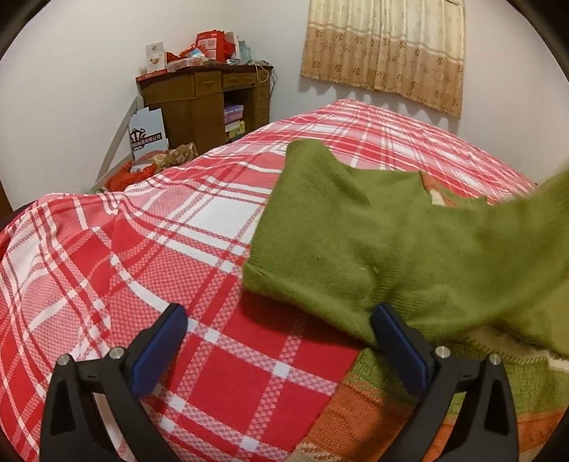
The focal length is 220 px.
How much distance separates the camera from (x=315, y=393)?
79mm

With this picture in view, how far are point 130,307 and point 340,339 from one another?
11.4cm

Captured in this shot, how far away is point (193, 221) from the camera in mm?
150

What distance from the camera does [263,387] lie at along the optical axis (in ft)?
0.259

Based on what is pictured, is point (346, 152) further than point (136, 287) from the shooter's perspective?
Yes

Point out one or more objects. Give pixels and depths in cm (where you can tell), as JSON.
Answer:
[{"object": "red plaid bed", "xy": [139, 248], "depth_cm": 12.7}, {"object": "brown cabinet", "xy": [197, 99], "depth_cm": 115.9}, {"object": "green sleeve", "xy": [538, 212]}, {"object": "white carton", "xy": [146, 135], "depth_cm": 127.9}, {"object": "beige curtain", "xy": [385, 48]}, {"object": "green sweater", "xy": [374, 241], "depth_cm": 12.1}]

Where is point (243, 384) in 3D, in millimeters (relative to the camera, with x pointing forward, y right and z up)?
(79, -18, -67)

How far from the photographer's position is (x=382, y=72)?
1.396m

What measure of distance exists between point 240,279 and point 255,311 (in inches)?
0.81

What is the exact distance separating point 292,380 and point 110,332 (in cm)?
9.7

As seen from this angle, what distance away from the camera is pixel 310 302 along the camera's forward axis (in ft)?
0.312

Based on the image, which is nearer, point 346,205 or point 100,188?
point 346,205

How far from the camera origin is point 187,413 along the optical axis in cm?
6.5

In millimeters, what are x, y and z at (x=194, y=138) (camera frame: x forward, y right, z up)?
(1295, -591, 620)

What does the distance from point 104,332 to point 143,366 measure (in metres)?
0.054

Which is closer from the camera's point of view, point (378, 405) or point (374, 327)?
point (378, 405)

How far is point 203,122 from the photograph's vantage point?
129.9 centimetres

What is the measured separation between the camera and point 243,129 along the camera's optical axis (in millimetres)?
1852
